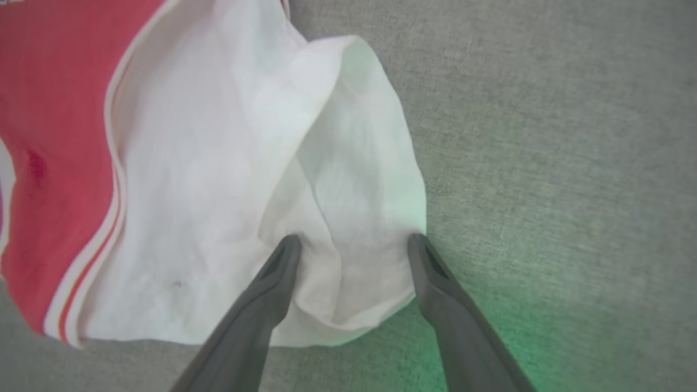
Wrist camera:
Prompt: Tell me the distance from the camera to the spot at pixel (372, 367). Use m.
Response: Estimated at 0.100 metres.

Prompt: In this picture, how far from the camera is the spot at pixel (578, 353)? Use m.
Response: Approximately 0.090 metres.

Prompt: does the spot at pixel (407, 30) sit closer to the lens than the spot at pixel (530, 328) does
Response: No

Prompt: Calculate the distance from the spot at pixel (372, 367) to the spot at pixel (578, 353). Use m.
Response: roughly 0.073 metres

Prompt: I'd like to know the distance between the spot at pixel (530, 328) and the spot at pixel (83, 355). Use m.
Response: The distance is about 0.201 metres.

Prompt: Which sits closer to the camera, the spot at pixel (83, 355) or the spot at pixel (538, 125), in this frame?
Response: The spot at pixel (538, 125), it seems.

